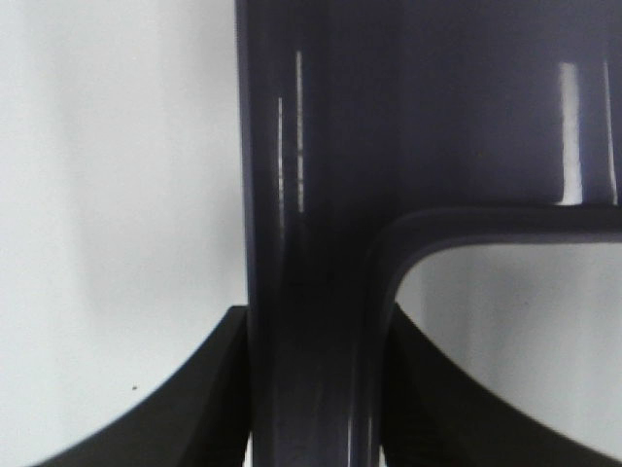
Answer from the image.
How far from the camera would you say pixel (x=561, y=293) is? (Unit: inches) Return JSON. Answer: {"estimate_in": 6.5}
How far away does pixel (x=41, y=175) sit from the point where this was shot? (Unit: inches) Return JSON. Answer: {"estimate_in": 6.1}
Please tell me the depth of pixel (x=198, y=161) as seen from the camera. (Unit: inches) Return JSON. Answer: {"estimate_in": 6.0}
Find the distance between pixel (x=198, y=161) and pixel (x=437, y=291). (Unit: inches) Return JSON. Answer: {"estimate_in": 3.6}
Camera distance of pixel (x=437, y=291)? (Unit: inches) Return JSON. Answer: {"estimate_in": 6.5}
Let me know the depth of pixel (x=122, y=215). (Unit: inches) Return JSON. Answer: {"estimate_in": 6.2}
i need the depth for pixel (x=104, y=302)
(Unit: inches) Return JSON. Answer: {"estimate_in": 6.5}
